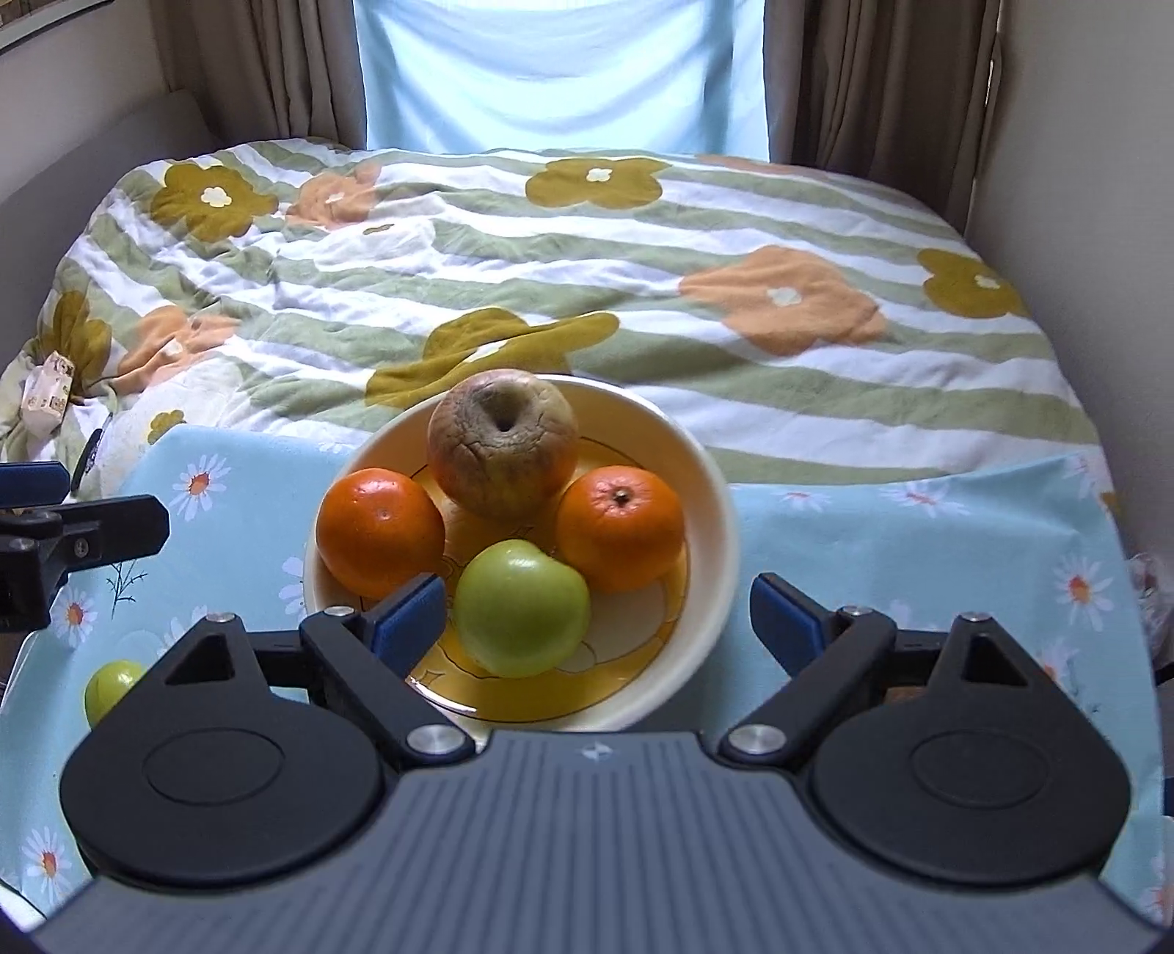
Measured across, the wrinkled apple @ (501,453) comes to 7 cm.
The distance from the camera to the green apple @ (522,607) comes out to 20 cm.
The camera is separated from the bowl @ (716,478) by 25 cm.
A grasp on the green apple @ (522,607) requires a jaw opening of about 5 cm.
